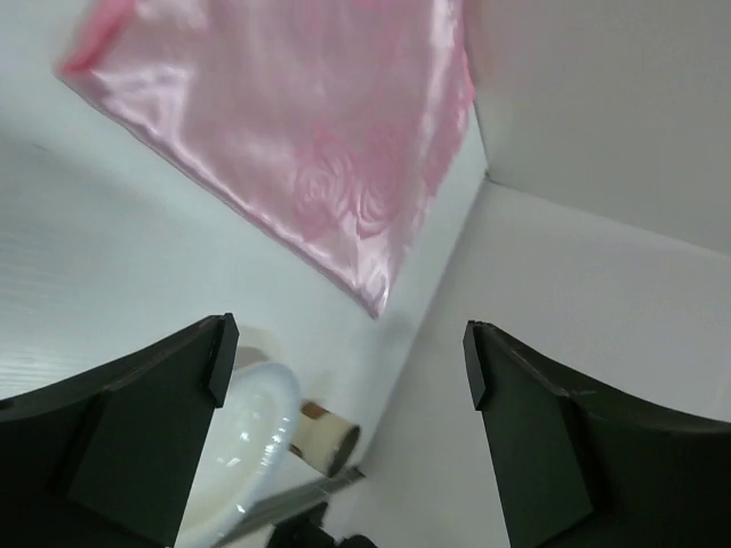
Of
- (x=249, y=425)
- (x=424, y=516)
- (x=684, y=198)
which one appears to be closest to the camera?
(x=249, y=425)

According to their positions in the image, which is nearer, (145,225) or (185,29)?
(185,29)

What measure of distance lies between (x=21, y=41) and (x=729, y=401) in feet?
3.50

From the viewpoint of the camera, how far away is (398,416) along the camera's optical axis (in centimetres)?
101.3

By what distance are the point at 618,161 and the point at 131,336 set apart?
2.443ft

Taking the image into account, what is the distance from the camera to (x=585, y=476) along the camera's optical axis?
72 millimetres

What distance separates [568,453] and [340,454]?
0.53 m

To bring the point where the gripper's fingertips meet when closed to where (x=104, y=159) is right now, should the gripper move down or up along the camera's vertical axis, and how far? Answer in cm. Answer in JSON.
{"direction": "up", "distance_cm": 8.6}

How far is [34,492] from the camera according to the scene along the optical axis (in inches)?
2.59

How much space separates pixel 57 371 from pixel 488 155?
849mm

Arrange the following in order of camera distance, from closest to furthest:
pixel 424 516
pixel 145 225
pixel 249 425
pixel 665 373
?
pixel 145 225
pixel 249 425
pixel 665 373
pixel 424 516

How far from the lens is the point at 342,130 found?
448 millimetres

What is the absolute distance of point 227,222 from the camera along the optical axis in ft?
1.19

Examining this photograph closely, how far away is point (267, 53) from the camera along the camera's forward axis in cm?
33.2

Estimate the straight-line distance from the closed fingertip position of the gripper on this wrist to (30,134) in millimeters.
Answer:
200

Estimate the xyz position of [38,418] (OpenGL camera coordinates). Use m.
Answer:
(-0.050, -0.021, -0.068)

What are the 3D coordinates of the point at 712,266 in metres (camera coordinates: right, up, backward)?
(0.672, 0.022, -0.860)

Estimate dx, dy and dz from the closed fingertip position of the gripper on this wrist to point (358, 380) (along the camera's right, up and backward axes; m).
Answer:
(-0.006, -0.151, -0.586)

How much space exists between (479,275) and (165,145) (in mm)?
837

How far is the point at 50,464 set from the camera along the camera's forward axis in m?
0.07

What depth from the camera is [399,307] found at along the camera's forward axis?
2.590 feet

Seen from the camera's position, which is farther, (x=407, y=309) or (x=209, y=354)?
(x=407, y=309)

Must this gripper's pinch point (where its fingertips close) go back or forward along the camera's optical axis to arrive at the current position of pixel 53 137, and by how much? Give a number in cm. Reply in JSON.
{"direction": "forward", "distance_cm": 8.3}

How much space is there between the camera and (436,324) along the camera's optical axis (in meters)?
1.03

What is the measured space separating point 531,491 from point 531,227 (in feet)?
3.24

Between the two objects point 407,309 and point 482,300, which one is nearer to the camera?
point 407,309

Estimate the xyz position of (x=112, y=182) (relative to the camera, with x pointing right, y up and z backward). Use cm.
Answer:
(-15.2, 5.8, -26.7)
